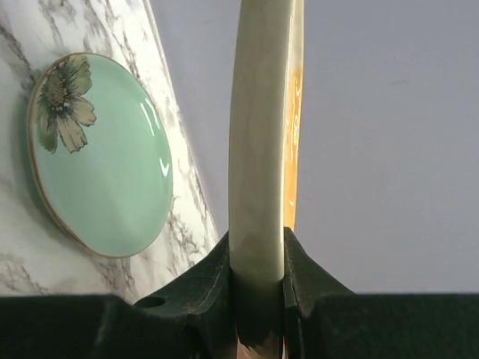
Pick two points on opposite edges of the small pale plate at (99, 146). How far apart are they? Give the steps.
True size: about 19.0 cm
Edges: (79, 53), (121, 256)
Apparent size = sqrt((121 - 79)^2 + (256 - 53)^2) = 207 px
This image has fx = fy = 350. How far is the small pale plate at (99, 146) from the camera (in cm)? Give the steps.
Distance = focal length * true size / apparent size = 350 * 19.0 / 207 = 32.1 cm
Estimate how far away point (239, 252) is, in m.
0.10
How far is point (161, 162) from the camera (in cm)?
43.9
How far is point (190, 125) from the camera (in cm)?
55.1
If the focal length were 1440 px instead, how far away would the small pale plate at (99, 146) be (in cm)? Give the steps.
Distance = focal length * true size / apparent size = 1440 * 19.0 / 207 = 132.2 cm
